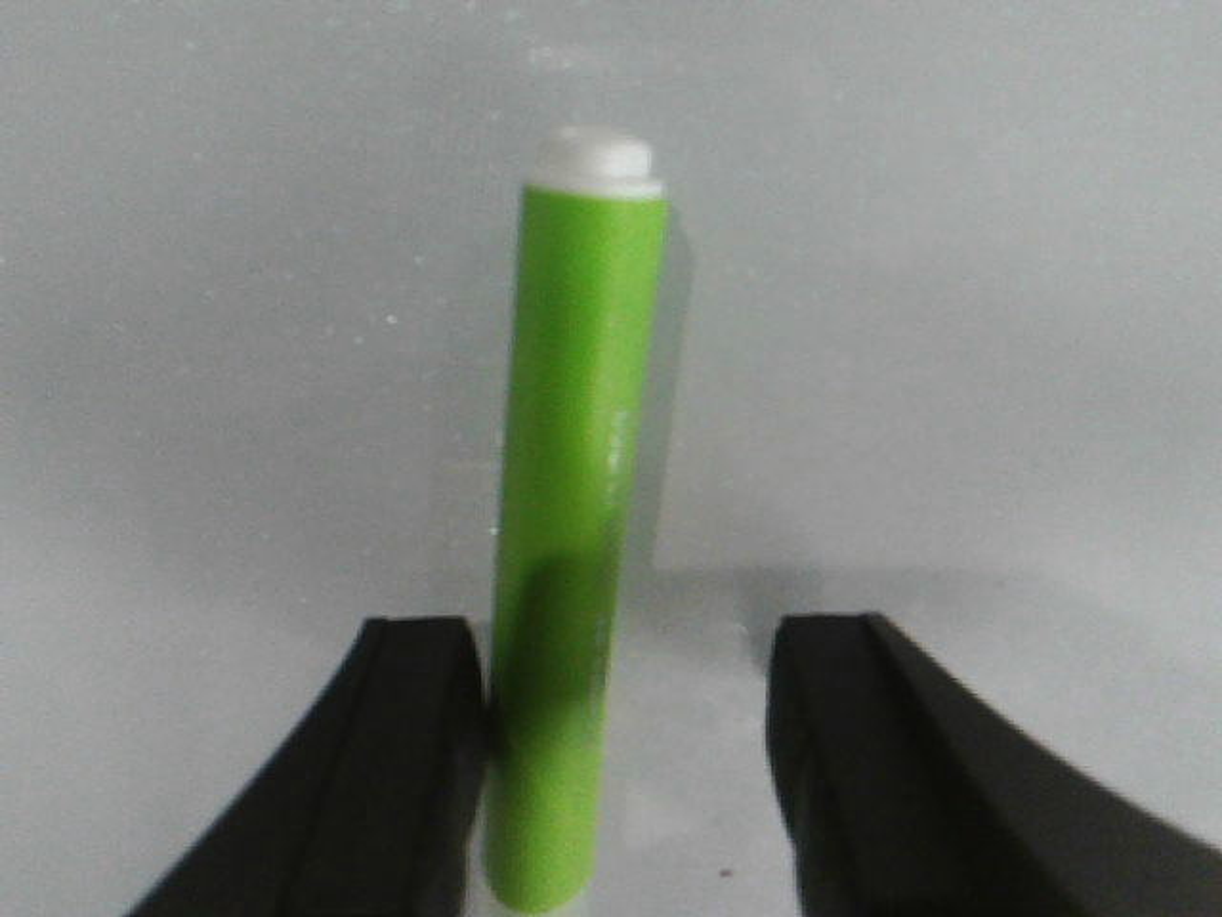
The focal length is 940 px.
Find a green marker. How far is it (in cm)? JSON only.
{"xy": [592, 239], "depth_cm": 8.8}
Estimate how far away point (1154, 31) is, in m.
0.092
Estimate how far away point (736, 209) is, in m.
0.100
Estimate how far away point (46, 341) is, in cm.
11.2
